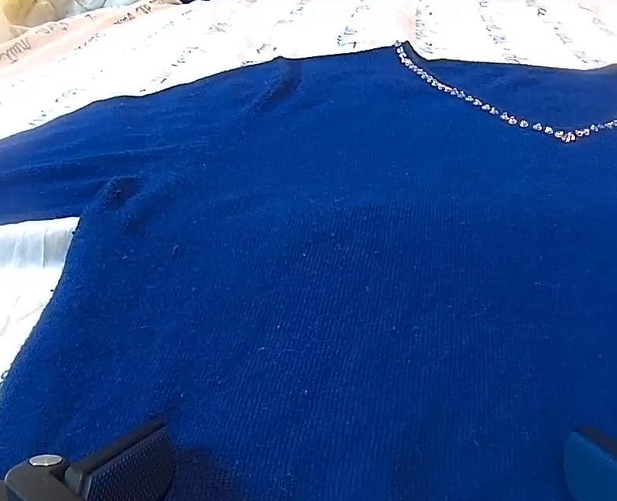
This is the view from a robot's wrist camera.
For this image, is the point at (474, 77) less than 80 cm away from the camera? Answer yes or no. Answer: yes
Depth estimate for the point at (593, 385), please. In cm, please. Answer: 14.9 cm
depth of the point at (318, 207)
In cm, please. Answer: 22.5 cm
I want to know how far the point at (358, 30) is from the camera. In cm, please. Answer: 48.5 cm
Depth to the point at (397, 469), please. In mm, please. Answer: 133 mm
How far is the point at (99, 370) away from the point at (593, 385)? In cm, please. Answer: 14.3 cm
